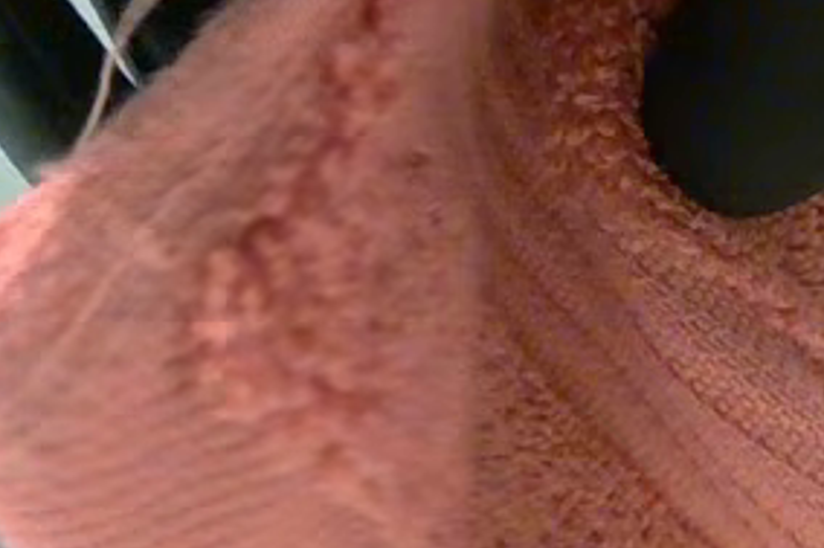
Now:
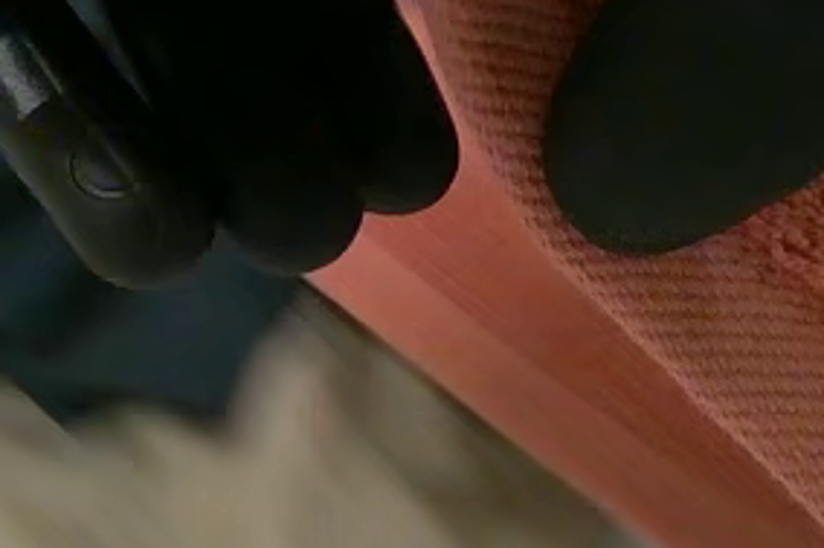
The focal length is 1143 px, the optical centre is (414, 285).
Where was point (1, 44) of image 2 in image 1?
moved
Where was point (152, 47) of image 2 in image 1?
moved
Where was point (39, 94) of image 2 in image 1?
moved
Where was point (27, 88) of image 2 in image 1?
moved
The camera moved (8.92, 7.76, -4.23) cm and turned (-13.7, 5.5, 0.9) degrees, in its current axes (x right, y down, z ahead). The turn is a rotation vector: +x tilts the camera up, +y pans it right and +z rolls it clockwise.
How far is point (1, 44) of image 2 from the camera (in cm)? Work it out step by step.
Same point in image 1: it moved, so can't triangulate
Estimated depth ~ 11.0 cm
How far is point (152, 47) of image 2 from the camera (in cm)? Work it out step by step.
Same point in image 1: it moved, so can't triangulate
Estimated depth ~ 11.7 cm
